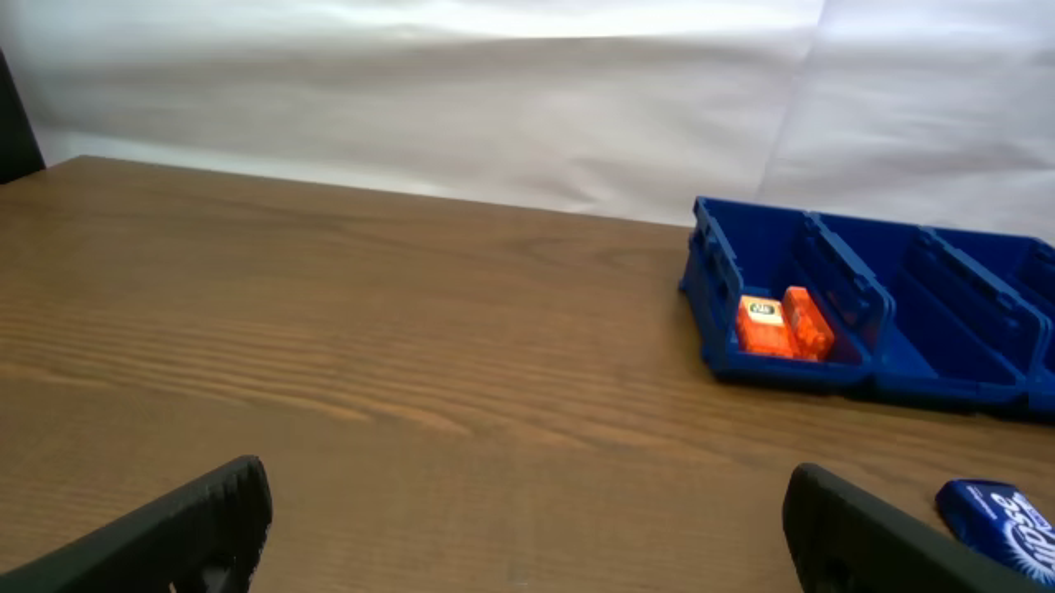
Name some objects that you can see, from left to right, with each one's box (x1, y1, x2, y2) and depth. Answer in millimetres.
blue plastic bin: [681, 198, 890, 390], 482 mm
orange box: [735, 295, 796, 357], 392 mm
orange box: [783, 287, 834, 361], 373 mm
blue plastic bin: [818, 214, 1050, 410], 397 mm
blue packet: [936, 479, 1055, 586], 270 mm
blue plastic bin: [936, 229, 1055, 415], 449 mm

